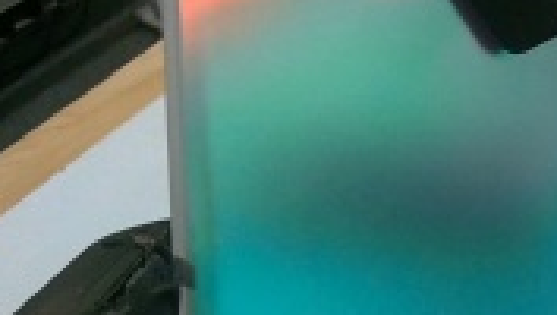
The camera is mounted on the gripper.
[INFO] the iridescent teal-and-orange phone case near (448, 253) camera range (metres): 0.083
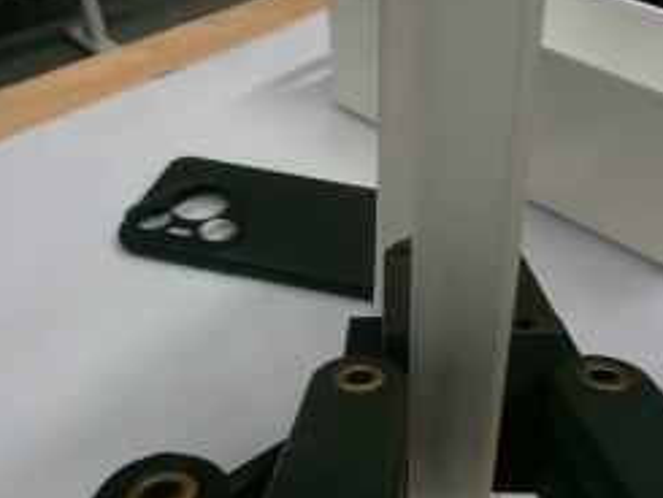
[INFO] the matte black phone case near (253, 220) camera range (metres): 0.314
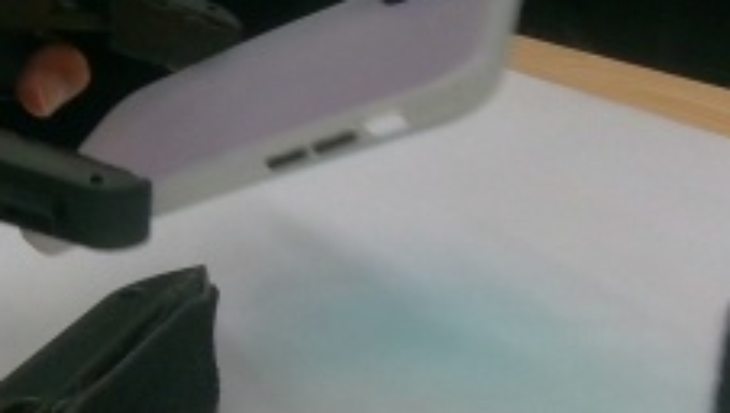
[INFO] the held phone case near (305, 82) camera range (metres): 0.176
